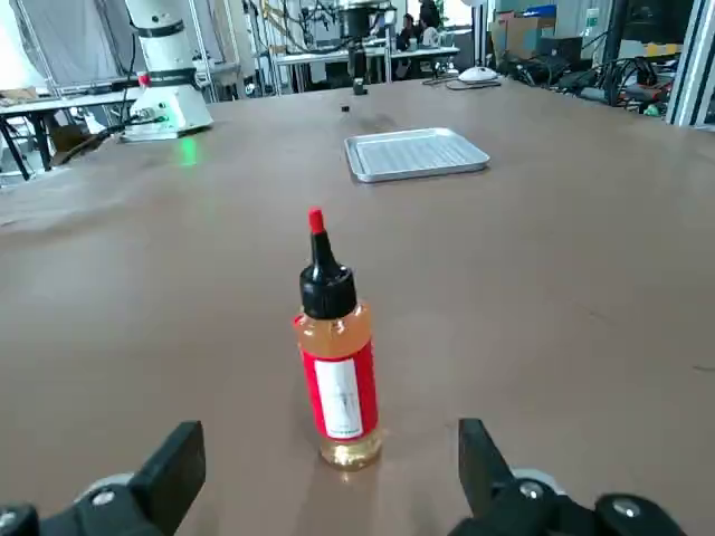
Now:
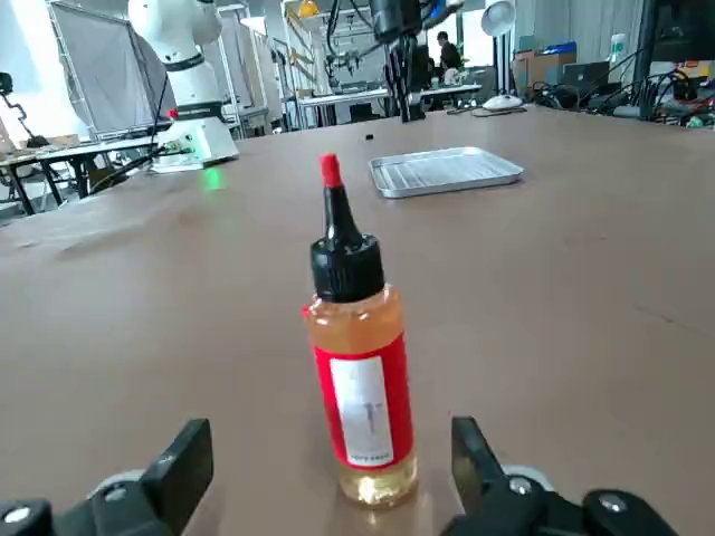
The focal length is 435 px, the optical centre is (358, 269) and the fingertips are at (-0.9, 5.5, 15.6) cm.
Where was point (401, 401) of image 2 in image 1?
[368, 389]
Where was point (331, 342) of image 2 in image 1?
[315, 348]
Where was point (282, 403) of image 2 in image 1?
[268, 384]
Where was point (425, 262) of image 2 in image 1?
[394, 252]
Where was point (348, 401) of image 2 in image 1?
[327, 391]
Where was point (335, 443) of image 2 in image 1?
[317, 421]
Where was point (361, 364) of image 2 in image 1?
[338, 365]
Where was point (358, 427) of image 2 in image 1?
[335, 410]
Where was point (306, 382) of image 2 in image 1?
[289, 365]
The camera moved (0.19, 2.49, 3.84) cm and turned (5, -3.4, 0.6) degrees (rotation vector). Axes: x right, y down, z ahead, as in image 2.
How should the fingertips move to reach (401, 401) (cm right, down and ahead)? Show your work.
Match in image 1: (368, 389)
Lens distortion: small
Corrected for the turn = (368, 389) rotated by (-5, 3.4, -0.6) degrees = (396, 431)
Shift in y = 431 − 401 = 30 px
Pixels from centre = 431 − 269 = 162 px
Depth = (focal length × move down − pixels from centre × move ahead) ÷ shift = (435 × 2.49 − 162 × 3.84) ÷ 30 = (1083.15 − 622.08) ÷ 30 = 461.07 ÷ 30 = 15.4 cm
Right of the camera = (x − centre x) × depth ÷ focal length = (401 − 358) × 15.4 ÷ 435 = 1.5 cm
Down from the camera = (y − centre y) × depth ÷ focal length = (401 − 269) × 15.4 ÷ 435 = 4.7 cm
Offset = (right, down, depth) − fingertips = (1.5, 4.7, 15.4) − (-0.9, 5.5, 15.6) = (2.4, -0.8, -0.2) cm
Would the fingertips close on that exact spot? maybe
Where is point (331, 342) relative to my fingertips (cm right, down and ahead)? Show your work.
Match in image 1: (315, 348)
Lens distortion: small
Corrected for the turn = (315, 348) rotated by (-5, 3.4, -0.6) degrees = (341, 388)
Shift in y = 388 − 342 = 46 px
Pixels from centre = 388 − 269 = 119 px
Depth = (focal length × move down − pixels from centre × move ahead) ÷ shift = (435 × 2.49 − 119 × 3.84) ÷ 46 = (1083.15 − 456.96) ÷ 46 = 626.19 ÷ 46 = 13.6 cm
Right of the camera = (x − centre x) × depth ÷ focal length = (331 − 358) × 13.6 ÷ 435 = -0.8 cm
Down from the camera = (y − centre y) × depth ÷ focal length = (342 − 269) × 13.6 ÷ 435 = 2.3 cm
Offset = (right, down, depth) − fingertips = (-0.8, 2.3, 13.6) − (-0.9, 5.5, 15.6) = (0.1, -3.2, -2.0) cm
Would the fingertips close on that exact spot? no
